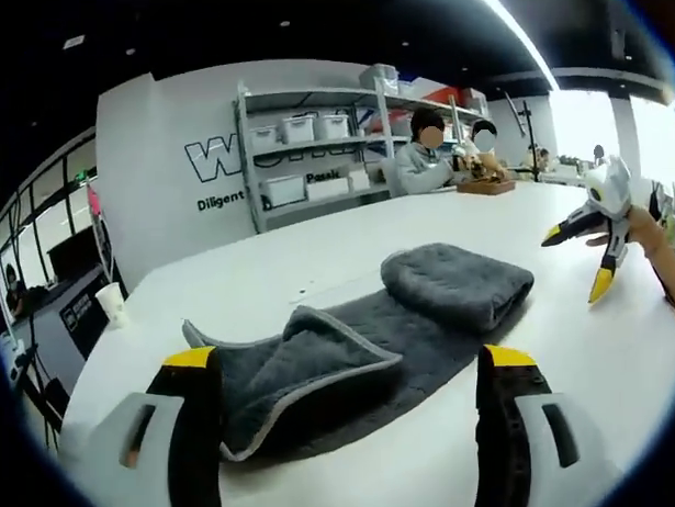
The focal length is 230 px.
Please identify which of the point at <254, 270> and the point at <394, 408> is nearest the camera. The point at <394, 408>.
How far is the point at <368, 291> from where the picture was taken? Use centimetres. 35.8 cm.
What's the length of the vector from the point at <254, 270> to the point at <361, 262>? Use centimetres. 22.2 cm.
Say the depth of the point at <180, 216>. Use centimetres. 170.6 cm.
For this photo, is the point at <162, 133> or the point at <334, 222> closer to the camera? The point at <334, 222>.
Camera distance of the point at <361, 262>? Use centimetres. 47.8 cm.
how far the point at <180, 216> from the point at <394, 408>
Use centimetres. 216.4 cm.
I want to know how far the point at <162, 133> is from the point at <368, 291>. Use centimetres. 225.6 cm.
